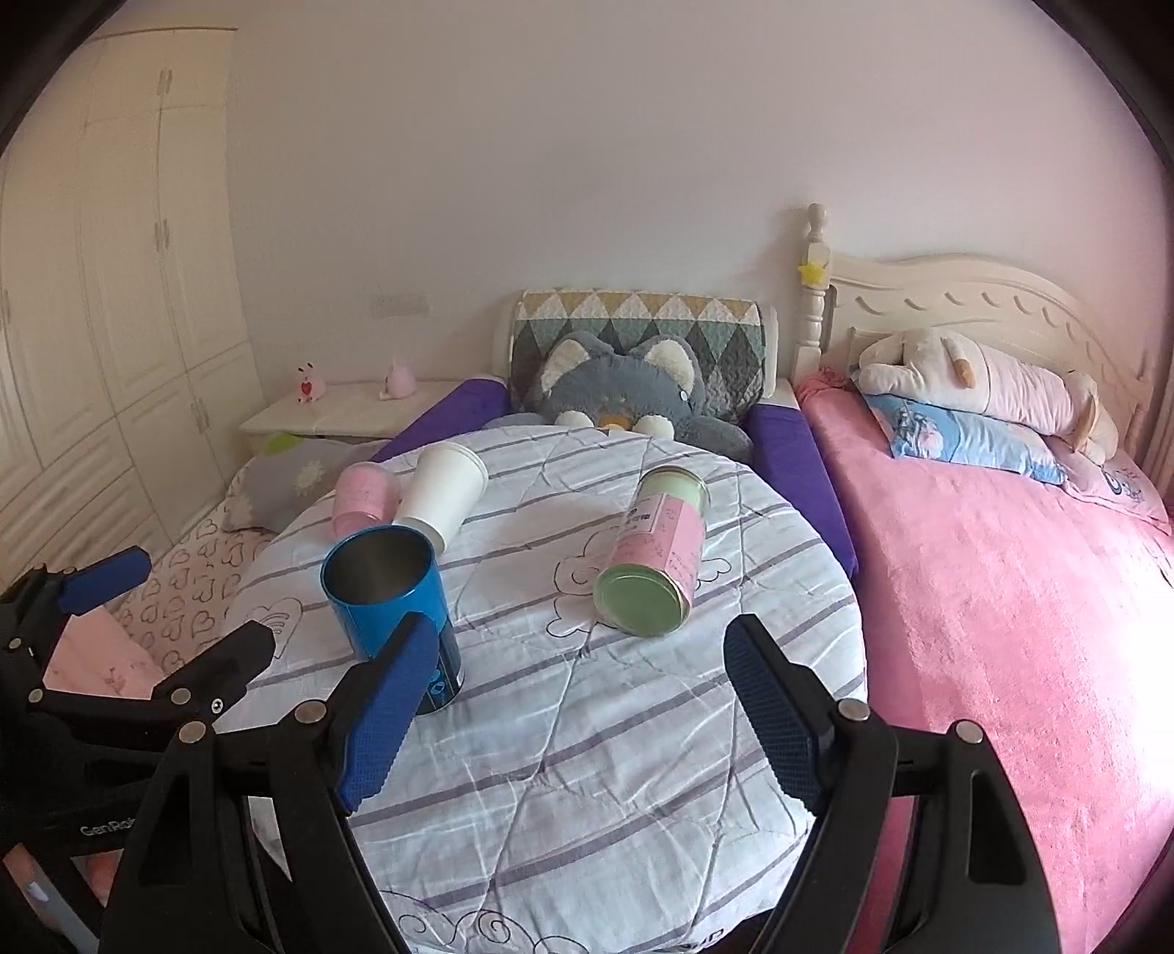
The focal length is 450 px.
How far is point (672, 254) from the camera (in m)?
1.09
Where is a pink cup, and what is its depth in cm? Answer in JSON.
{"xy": [368, 494], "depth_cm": 37.9}
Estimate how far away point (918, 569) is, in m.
0.53
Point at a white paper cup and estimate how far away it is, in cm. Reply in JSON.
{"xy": [450, 478], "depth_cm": 39.1}
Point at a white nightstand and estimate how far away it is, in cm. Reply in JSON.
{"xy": [348, 409], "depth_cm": 136.6}
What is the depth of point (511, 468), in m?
0.50
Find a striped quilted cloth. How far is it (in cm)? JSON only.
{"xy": [593, 796], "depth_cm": 20.8}
